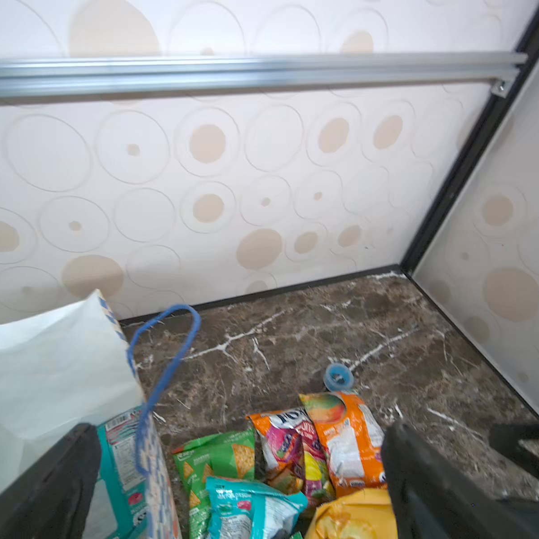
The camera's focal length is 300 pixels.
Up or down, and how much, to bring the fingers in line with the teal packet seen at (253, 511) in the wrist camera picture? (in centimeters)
Relative to where the jaws point in the wrist view, the teal packet seen at (253, 511) is 30.2 cm down.
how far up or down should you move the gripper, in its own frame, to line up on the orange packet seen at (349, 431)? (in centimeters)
The up/down offset of the orange packet seen at (349, 431) from the tool axis, in the gripper's own frame, is 31.4 cm down.
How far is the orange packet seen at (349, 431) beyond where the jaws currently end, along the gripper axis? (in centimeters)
In the gripper's forward direction, the gap from the tips to the orange packet seen at (349, 431) measures 23.7 cm.
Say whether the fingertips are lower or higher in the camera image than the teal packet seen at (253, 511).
In the camera image, the fingertips appear higher than the teal packet seen at (253, 511).
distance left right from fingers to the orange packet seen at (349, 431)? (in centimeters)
The lateral offset of the orange packet seen at (349, 431) from the gripper fingertips is 16.7 cm right.
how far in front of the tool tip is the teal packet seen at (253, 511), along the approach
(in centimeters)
For the fingertips to be even with the teal packet seen at (253, 511), the arm must advance 13.3 cm.
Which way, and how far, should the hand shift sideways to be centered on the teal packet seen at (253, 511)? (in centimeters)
The lateral move that lines the hand up with the teal packet seen at (253, 511) is 1.9 cm right.
